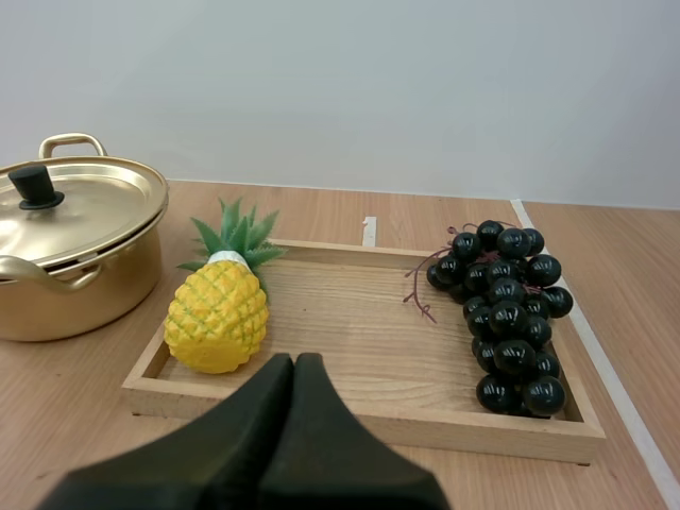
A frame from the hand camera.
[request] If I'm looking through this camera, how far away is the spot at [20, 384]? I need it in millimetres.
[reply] 259
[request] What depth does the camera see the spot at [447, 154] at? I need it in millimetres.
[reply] 448
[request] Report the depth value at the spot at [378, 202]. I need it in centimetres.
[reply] 46.2
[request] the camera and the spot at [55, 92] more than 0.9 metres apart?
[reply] No
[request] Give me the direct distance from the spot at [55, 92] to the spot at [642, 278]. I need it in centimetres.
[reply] 61.7
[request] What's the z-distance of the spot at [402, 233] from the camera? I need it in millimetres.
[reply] 411
